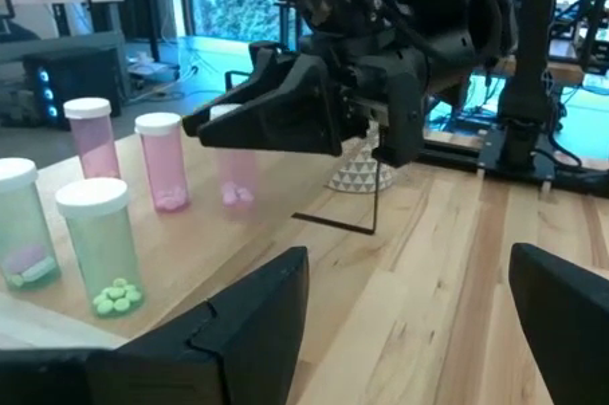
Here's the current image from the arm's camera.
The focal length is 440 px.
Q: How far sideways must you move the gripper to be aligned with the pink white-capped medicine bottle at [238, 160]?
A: 10.0 cm left.
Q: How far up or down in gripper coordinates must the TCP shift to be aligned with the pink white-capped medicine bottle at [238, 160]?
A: 2.7 cm down.
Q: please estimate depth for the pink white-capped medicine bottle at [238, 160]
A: 29.5 cm.
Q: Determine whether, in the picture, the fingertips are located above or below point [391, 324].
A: Above.
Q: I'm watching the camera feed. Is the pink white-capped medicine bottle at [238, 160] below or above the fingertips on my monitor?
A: Above.
